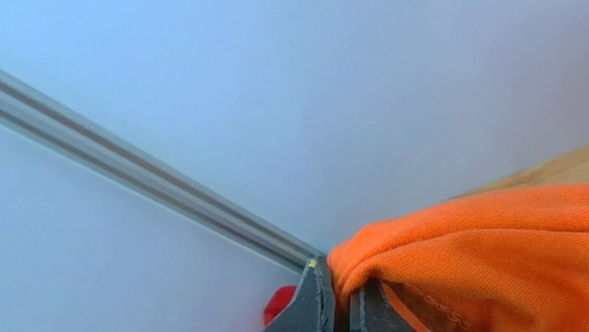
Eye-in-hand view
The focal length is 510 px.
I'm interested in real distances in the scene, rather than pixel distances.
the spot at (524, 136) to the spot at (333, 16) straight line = 26.2 centimetres
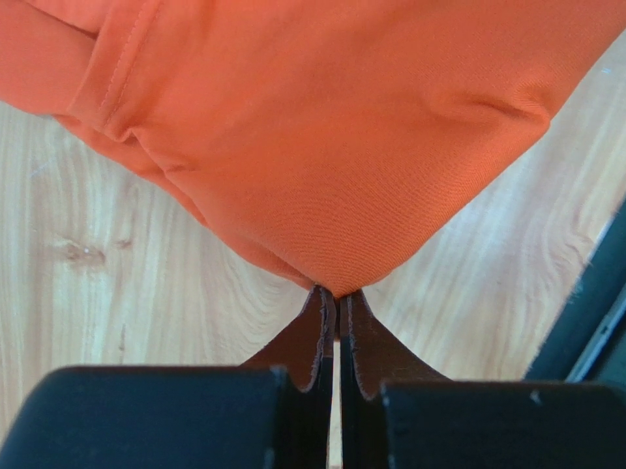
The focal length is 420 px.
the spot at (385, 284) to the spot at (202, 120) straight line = 13.3 centimetres
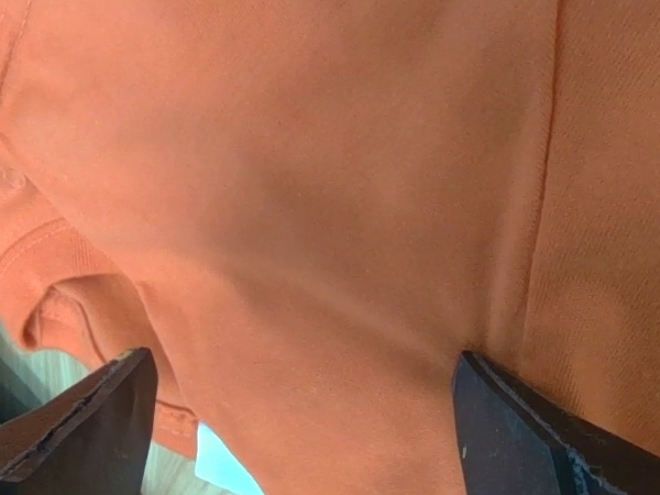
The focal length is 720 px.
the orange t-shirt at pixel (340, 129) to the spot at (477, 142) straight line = 2.8 centimetres
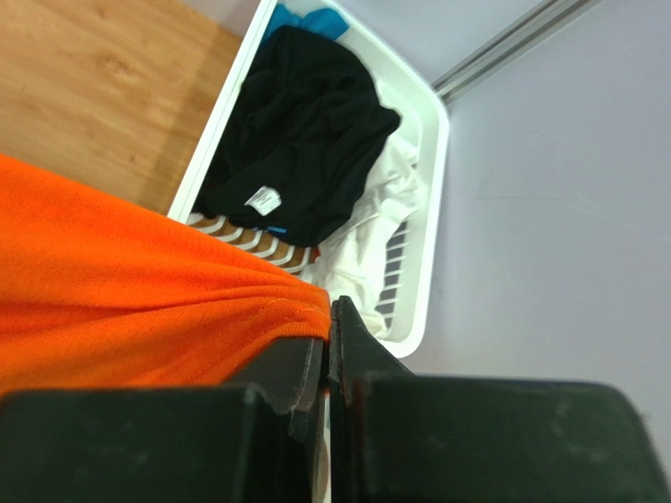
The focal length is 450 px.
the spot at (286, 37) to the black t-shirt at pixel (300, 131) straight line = 12.5 centimetres
